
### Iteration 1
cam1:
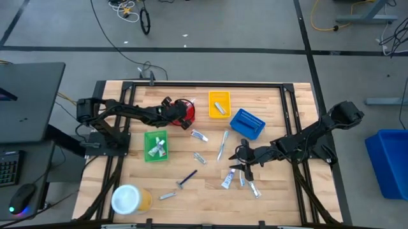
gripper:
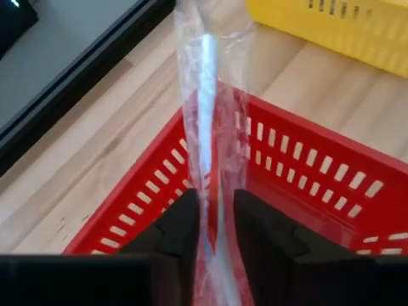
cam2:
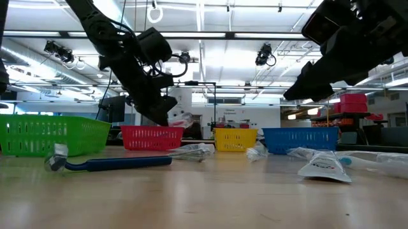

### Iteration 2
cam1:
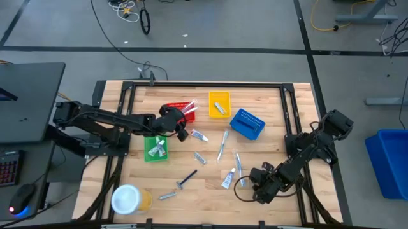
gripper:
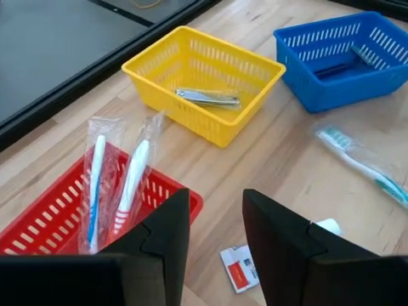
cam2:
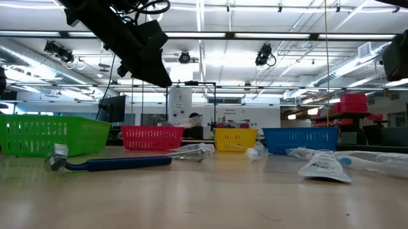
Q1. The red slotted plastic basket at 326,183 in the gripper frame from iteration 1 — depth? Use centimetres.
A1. 13.5 cm

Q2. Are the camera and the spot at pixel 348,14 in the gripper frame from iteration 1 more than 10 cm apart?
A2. yes

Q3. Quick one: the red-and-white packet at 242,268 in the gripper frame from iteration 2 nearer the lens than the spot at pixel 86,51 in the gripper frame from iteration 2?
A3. yes

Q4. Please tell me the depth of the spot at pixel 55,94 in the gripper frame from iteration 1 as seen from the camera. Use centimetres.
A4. 22.5 cm

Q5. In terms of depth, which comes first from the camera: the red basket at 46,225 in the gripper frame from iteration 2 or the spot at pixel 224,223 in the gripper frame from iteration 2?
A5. the red basket at 46,225 in the gripper frame from iteration 2

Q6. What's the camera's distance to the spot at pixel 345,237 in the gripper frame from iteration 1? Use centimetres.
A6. 14.7 cm

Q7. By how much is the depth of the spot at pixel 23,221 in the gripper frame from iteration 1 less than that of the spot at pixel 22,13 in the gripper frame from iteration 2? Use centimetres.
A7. 195.6 cm

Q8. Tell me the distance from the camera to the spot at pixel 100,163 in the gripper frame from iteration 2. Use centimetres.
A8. 22.7 cm

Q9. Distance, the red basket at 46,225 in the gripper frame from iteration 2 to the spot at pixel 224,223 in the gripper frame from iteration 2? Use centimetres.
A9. 15.6 cm

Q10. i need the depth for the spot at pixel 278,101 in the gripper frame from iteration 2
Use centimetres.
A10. 35.7 cm

